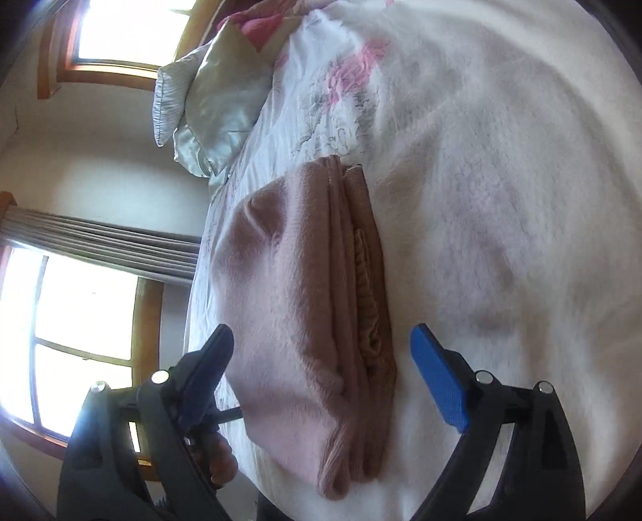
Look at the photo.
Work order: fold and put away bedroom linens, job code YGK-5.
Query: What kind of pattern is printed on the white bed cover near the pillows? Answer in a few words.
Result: Pink flowers
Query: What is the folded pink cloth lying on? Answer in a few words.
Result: On the bed
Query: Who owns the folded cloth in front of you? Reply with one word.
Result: Unknown
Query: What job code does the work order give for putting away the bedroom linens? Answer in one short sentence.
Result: The job code is YGK-5.
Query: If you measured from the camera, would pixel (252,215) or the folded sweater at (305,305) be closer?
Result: the folded sweater at (305,305)
